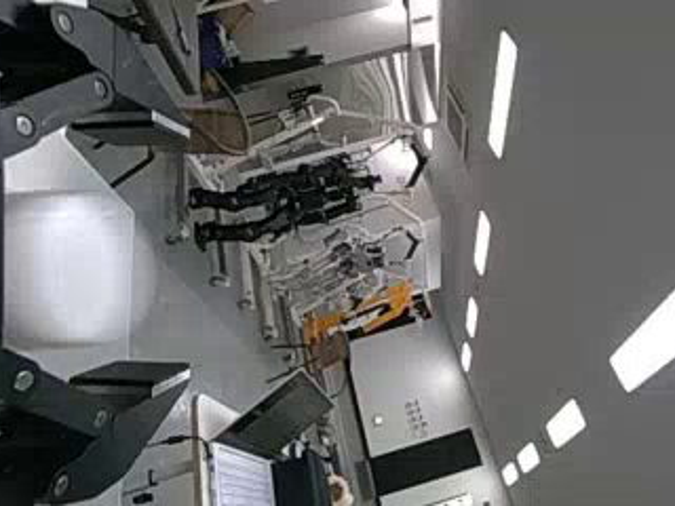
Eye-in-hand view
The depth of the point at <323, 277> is 4.93 m.
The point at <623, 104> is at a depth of 2.41 m.
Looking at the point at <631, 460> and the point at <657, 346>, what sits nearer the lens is the point at <657, 346>.
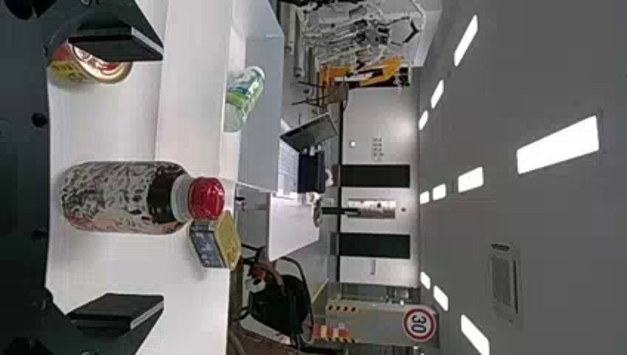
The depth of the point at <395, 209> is 7.52 m.
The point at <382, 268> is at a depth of 7.54 m.
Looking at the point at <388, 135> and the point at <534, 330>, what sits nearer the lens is the point at <534, 330>.
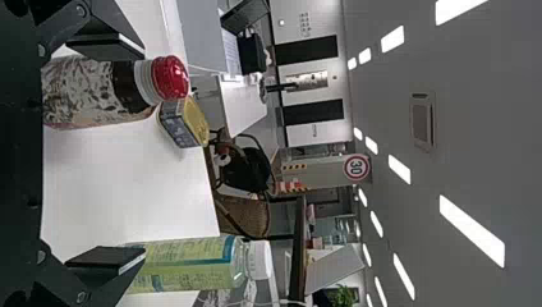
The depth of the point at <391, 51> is 4.78 m.
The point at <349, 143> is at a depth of 8.11 m.
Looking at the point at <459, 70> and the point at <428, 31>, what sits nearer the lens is the point at <459, 70>.
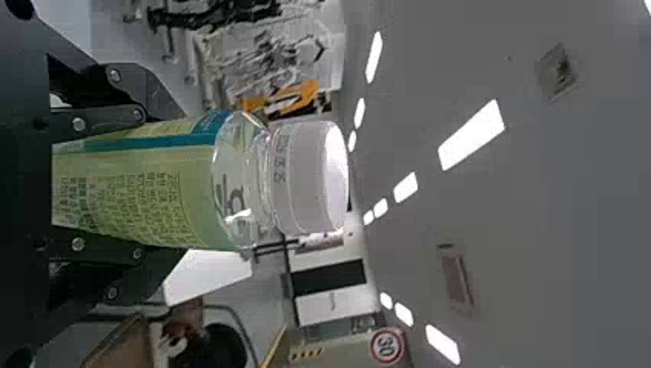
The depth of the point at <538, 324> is 2.53 m.
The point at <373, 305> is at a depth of 7.85 m.
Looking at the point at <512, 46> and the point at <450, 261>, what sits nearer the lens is the point at <512, 46>.
